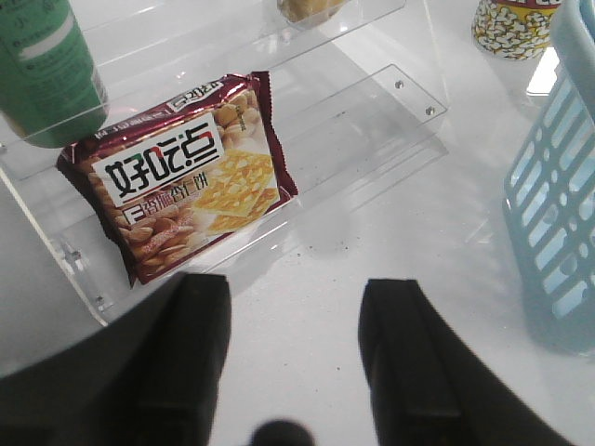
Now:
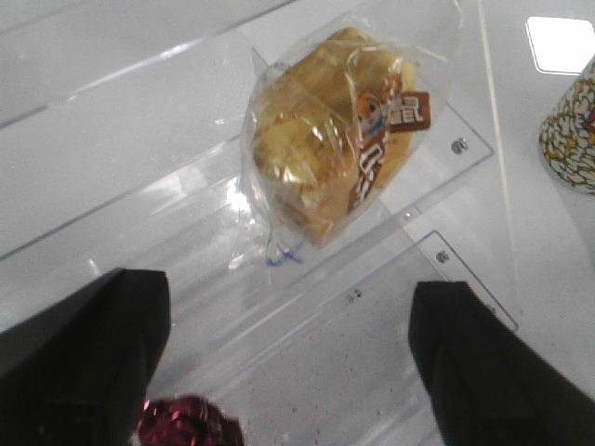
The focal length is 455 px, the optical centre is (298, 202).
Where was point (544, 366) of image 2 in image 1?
on the gripper
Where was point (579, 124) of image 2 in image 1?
[490, 1]
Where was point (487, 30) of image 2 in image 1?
out of view
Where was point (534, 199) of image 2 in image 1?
[467, 62]
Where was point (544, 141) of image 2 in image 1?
[473, 27]
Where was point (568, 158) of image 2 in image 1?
[487, 30]
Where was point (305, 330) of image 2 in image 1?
[307, 130]
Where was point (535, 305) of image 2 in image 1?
[465, 117]
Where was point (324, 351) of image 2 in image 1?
[321, 141]
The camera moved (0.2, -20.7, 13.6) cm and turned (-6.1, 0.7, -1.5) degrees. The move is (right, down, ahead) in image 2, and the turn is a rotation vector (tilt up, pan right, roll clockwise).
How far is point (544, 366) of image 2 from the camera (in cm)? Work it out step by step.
In image 1: it moves with the camera, so can't triangulate
Depth by eye ~ 7.9 cm
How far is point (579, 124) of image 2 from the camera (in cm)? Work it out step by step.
In image 1: (490, 1)
Lens distortion: small
Corrected for the turn = (490, 1) rotated by (6.1, -0.7, 1.5) degrees = (500, -53)
Disparity in y = -53 - 124 = -177 px
Pixels from centre = -53 - 202 = -255 px
Depth = (focal length * move down - pixels from centre * move ahead) / disparity = (455 * (-20.7) - (-255) * 13.6) / (-177) = (-9418.5 - (-3468)) / (-177) = -5950.5 / (-177) = 33.6 cm
